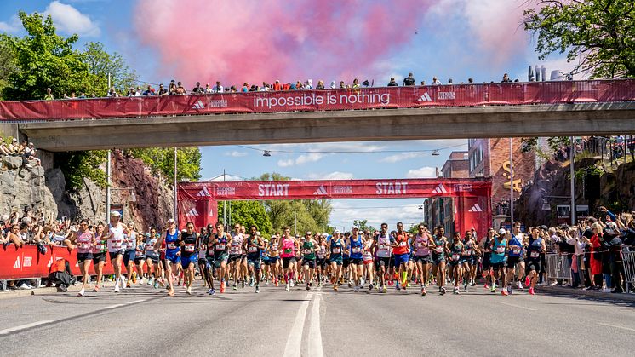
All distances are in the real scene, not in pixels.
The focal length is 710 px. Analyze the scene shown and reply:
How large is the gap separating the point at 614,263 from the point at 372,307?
8716mm

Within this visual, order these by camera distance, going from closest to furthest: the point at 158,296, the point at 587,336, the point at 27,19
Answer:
the point at 587,336 < the point at 158,296 < the point at 27,19

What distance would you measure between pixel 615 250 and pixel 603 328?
991 centimetres

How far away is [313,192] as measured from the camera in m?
47.6

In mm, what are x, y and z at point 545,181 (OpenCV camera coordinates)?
(18599, 209, 58062)

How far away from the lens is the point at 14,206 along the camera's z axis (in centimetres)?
3159

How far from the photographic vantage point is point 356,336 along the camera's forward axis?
30.7 ft

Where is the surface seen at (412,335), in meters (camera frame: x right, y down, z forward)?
(1.26, 2.08, 9.46)

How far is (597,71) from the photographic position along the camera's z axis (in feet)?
138

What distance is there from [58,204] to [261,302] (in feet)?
87.3

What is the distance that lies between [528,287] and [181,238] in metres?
13.7

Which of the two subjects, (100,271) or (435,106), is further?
(435,106)

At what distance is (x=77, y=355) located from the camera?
750 cm

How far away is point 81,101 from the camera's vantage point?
114 ft

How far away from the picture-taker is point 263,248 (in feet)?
87.9

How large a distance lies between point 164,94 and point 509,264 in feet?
66.4

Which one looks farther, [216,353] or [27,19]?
[27,19]

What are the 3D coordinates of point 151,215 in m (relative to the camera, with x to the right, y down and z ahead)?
(-14.18, 3.21, 60.88)

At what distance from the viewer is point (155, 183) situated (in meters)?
63.8

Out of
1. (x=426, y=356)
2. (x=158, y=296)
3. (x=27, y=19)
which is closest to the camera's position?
(x=426, y=356)

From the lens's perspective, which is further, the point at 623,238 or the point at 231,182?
the point at 231,182

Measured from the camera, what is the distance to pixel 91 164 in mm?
44375

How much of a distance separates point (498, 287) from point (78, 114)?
70.9ft
